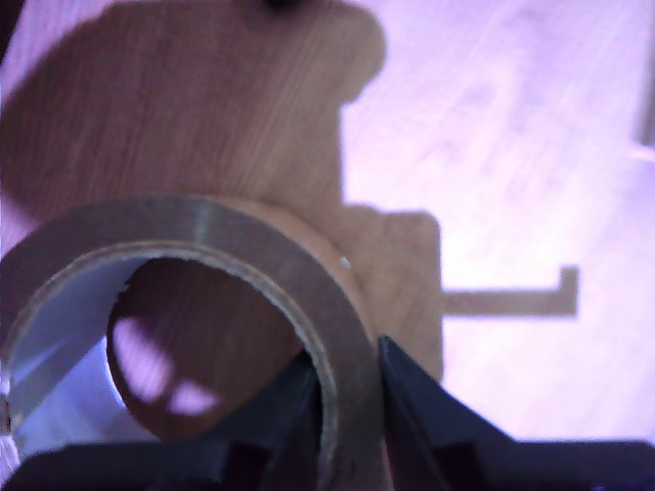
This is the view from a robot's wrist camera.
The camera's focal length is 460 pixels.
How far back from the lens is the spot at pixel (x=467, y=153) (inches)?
6.1 in
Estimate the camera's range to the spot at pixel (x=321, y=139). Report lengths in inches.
6.2 in
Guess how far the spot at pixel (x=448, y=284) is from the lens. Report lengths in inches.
6.5 in
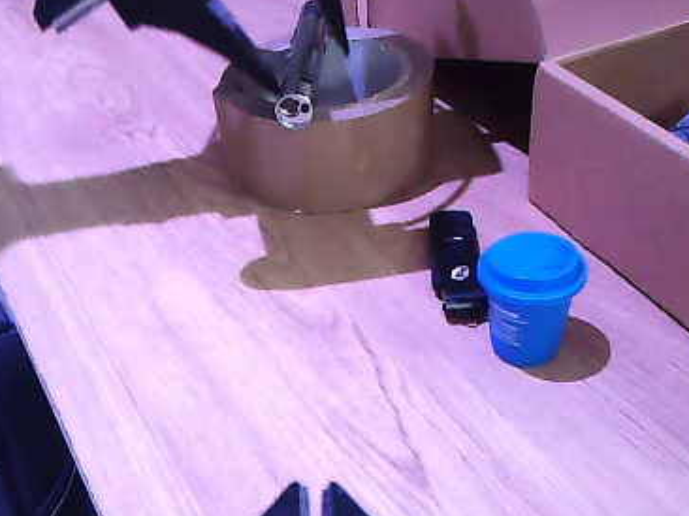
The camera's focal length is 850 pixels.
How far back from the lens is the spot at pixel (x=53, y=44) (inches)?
24.5 in
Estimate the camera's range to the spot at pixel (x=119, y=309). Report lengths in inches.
14.6 in
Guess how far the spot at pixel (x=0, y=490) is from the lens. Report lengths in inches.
38.7 in
